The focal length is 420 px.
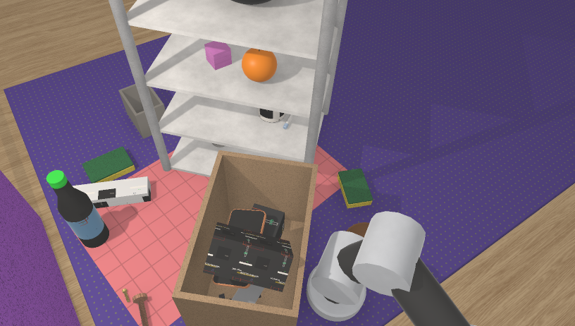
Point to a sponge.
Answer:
(108, 166)

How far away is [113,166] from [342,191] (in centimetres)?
56.9

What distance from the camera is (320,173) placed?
1.092 meters

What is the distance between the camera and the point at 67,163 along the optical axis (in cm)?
107.9

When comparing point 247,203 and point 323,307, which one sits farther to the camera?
point 247,203

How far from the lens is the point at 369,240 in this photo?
0.677 meters

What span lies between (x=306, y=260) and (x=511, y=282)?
105.9cm

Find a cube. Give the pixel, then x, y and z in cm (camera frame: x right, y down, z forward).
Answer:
(218, 54), at (-14.0, -21.8, 85.5)

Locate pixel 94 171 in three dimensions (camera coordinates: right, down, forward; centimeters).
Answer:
(-47.1, 2.2, 103.5)

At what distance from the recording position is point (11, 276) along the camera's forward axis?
3.320ft

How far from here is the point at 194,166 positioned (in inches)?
42.48

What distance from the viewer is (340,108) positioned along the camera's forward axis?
4.066 ft

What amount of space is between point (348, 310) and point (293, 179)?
0.933ft

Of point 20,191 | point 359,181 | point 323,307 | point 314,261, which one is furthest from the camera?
point 20,191

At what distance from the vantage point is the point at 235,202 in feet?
3.206

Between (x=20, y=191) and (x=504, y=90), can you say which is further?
(x=20, y=191)

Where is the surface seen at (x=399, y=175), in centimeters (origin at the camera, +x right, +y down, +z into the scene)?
(29.1, 3.2, 110.1)

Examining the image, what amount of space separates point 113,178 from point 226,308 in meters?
0.539

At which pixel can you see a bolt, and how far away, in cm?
[141, 308], 84.9 cm

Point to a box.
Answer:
(249, 257)

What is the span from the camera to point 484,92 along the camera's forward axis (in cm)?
130.7
